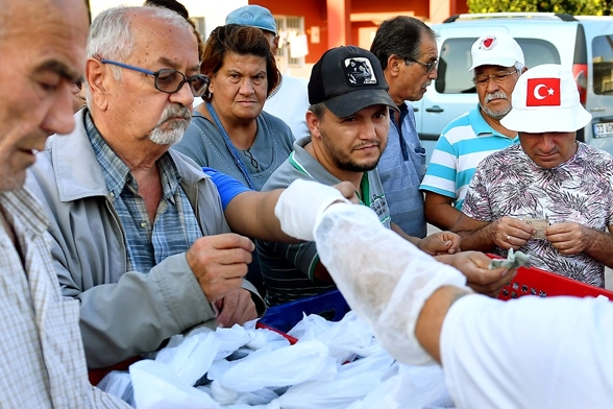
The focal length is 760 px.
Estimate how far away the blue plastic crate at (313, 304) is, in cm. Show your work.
Edge pixels: (259, 322), (345, 299)
True size ≈ 27.9 cm
Size in the image = √((345 - 259)² + (322 - 299)²) = 89 px
Distance = focal length · true size / size in the image = 760 · 27.9 / 89 = 238.2 cm
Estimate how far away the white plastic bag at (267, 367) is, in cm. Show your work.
Edge pixels: (213, 386), (328, 353)
True size ≈ 27.4 cm
Size in the image = √((328 - 213)² + (386 - 353)²) = 120 px
Distance = focal length · true size / size in the image = 760 · 27.4 / 120 = 173.5 cm
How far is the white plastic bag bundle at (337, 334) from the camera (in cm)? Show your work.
Edge pixels: (289, 333), (371, 327)
True size ≈ 21.1 cm
Size in the image = √((371 - 289)² + (333 - 327)²) = 82 px
Distance = focal length · true size / size in the image = 760 · 21.1 / 82 = 195.6 cm
